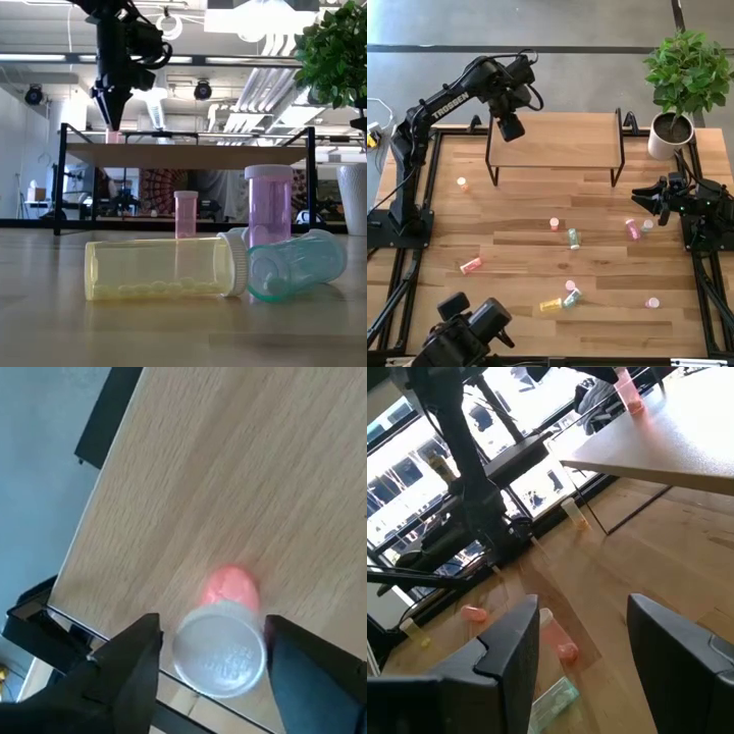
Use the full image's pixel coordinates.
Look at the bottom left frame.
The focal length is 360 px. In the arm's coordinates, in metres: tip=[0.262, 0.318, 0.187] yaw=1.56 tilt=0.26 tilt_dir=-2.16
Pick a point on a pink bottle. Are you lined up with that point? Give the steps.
Pink bottle: at (219, 633)
Where the gripper would land: (219, 632)
Gap right in the picture ≈ 0.001 m
Gap up in the picture ≈ 0.002 m
Picture right, in the arm's axes = (cos(yaw), sin(yaw)) = (cos(1.56), sin(1.56)) = (0.011, 1.000)
Picture up, in the arm's axes = (-sin(yaw), cos(yaw)) = (-1.000, 0.011)
Move = gap right × picture right + gap up × picture up = 0.001 × (0.011, 1.000) + 0.002 × (-1.000, 0.011) = (-0.002, 0.001) m
Goal = tip + move = (0.262, 0.318) + (-0.002, 0.001) = (0.260, 0.319) m
Length of the move = √((-0.002)² + 0.001²) = 0.002 m
Lined up (within 0.02 m)? 0.002 < 0.02, so yes
